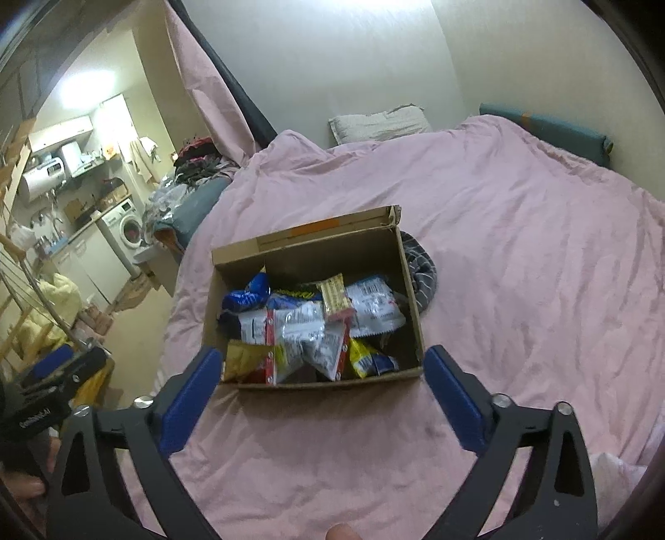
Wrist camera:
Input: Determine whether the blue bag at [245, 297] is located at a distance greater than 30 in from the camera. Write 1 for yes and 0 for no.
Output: 0
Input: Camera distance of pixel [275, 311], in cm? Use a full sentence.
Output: Measured from the camera, pixel [275, 311] is 34.0 cm away.
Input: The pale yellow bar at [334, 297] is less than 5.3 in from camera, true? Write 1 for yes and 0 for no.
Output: 0
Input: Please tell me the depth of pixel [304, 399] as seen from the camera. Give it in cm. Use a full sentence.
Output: In camera coordinates, pixel [304, 399] has a depth of 31.8 cm.
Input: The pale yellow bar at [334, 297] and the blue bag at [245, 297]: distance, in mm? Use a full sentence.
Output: The real-world distance between the pale yellow bar at [334, 297] and the blue bag at [245, 297] is approximately 128 mm.
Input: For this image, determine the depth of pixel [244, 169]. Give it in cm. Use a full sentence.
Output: Looking through the camera, pixel [244, 169] is about 92.5 cm away.
